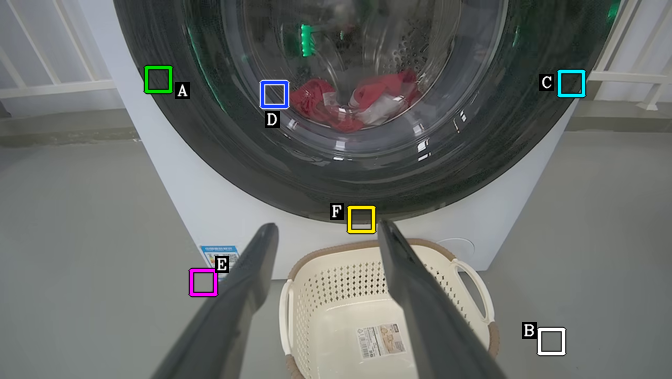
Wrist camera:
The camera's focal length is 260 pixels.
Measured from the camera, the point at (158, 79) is 24.9 cm away.
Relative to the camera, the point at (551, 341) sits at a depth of 41.3 cm.
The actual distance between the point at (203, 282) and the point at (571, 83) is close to 65.4 cm.
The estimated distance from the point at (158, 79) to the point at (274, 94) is 14.0 cm.
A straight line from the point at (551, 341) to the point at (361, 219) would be 40.0 cm long.
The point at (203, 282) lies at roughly 52.1 cm from the camera.
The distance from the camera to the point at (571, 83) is 24.8 cm.
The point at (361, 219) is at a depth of 36.2 cm.
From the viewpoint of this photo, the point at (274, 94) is 35.1 cm away.
